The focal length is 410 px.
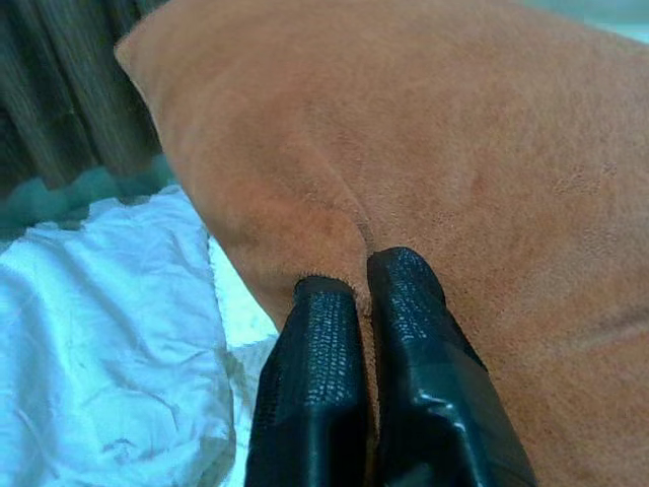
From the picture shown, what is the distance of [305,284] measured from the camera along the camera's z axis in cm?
8.5

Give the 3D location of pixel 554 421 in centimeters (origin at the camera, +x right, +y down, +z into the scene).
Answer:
(4.2, 3.3, 7.6)

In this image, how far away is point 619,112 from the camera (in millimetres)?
115

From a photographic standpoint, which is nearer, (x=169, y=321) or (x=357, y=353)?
(x=357, y=353)

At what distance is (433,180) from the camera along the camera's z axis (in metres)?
0.112

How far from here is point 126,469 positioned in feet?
1.227

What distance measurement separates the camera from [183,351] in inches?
19.93

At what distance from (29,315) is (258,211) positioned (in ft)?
2.099

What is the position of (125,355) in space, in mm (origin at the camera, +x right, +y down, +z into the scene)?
(-250, 138, 504)

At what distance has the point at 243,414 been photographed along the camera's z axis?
426 millimetres

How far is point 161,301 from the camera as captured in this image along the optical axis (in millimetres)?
598

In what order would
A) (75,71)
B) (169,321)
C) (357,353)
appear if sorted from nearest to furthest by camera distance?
(357,353) → (169,321) → (75,71)

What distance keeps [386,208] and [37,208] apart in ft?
3.128

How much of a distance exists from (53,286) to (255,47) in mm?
642

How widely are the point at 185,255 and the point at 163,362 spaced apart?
25.1cm

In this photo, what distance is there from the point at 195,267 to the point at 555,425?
2.111 feet

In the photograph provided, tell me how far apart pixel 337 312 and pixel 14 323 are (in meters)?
0.685

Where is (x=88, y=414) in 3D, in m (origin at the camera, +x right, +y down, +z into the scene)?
(-0.254, 0.181, 0.433)

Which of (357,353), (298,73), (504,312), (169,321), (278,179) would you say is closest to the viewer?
(357,353)

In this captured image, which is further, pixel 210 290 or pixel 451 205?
pixel 210 290

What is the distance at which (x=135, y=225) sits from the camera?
81.2 centimetres

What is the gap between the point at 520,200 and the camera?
0.105 metres

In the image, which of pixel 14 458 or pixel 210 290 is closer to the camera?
pixel 14 458
